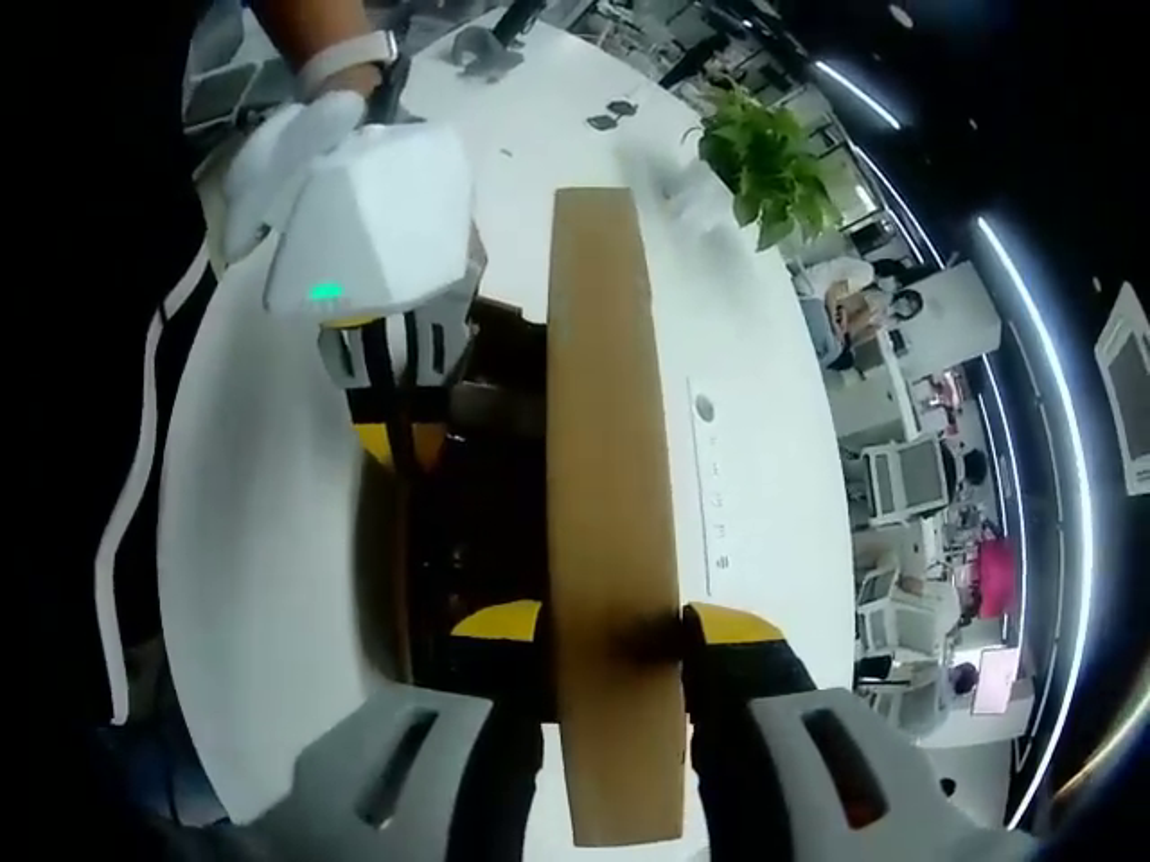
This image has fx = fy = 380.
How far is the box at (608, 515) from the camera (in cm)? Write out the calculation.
Real size ~ 3.9 cm
Opposite edges: (548, 519), (670, 512)
Apparent size = sqrt((670 - 548)**2 + (519 - 512)**2) = 122 px
Depth = focal length * real size / apparent size = 380 * 3.9 / 122 = 12.1 cm
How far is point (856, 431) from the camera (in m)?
2.343
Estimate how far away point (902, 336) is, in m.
3.318
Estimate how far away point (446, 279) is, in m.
0.107
